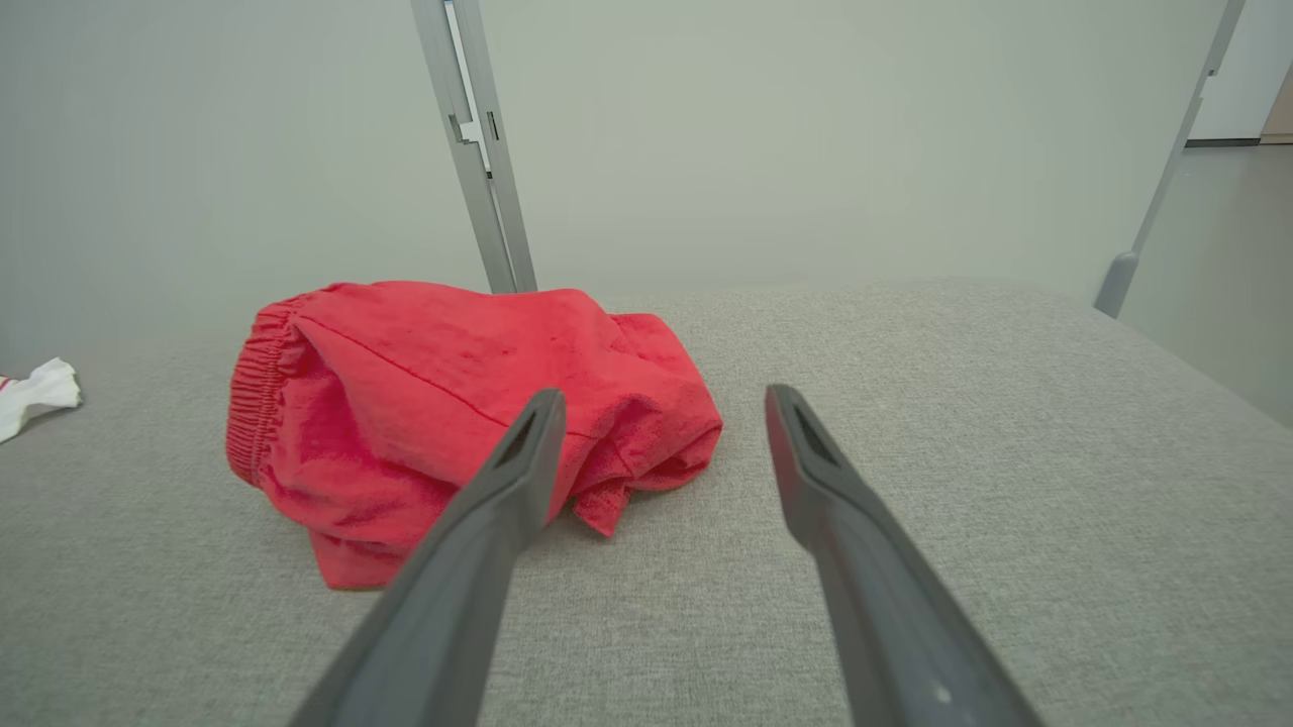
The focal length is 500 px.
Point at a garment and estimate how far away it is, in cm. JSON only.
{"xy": [434, 405], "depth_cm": 19.8}
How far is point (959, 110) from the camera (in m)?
0.655
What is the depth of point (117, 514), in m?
0.253
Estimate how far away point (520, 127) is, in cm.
66.1
